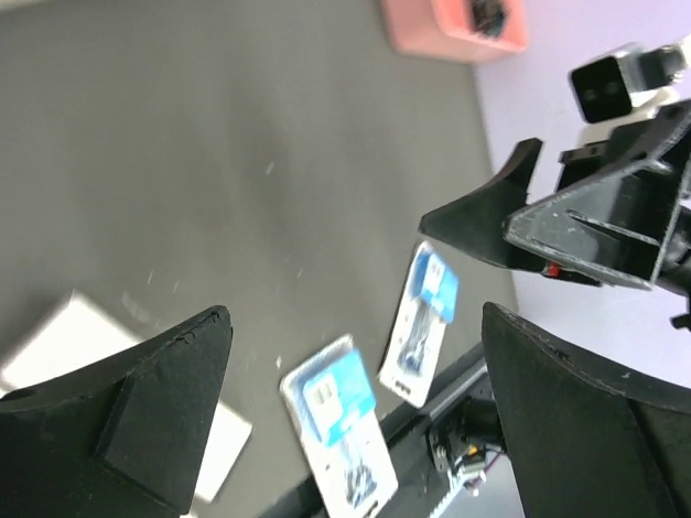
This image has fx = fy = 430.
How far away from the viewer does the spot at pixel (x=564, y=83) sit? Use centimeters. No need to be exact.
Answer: 72
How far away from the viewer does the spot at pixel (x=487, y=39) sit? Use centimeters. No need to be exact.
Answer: 63
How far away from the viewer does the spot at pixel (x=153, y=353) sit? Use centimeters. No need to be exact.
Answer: 10
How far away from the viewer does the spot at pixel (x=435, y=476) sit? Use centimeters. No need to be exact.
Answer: 56
